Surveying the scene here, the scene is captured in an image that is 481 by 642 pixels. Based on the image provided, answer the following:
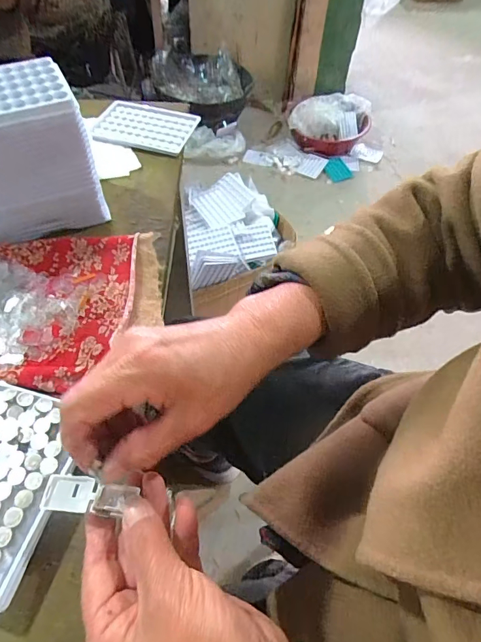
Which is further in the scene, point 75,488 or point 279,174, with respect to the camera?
point 279,174

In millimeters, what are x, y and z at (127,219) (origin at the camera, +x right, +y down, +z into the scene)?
(-125, -113, 452)

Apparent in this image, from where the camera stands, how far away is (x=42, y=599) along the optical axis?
252mm

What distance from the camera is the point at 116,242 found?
399mm

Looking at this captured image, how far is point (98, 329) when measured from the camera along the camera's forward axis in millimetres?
352

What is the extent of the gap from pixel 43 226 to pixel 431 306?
0.379m

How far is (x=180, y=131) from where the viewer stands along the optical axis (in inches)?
21.26

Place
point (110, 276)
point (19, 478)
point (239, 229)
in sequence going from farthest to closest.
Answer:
point (239, 229) → point (110, 276) → point (19, 478)

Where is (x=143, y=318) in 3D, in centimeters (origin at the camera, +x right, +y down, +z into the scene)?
(-8.6, -0.2, 36.2)

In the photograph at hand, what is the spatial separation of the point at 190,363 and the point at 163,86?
5.586ft

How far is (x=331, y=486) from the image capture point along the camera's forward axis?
1.060 ft

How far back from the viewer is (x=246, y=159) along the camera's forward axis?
5.524 feet

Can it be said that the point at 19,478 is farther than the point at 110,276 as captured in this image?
No

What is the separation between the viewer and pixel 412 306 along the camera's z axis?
0.306 meters

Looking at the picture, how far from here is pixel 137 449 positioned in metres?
0.225

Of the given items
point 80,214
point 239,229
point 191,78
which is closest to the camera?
point 80,214

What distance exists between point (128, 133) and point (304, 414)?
0.418 m

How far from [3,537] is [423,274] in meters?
0.328

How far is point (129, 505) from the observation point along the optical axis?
0.777ft

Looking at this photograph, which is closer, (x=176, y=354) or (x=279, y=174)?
(x=176, y=354)

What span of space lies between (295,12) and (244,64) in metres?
0.250

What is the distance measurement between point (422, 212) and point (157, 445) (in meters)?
0.239

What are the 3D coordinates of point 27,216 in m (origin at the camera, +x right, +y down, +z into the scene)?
(-0.212, -0.104, 0.405)
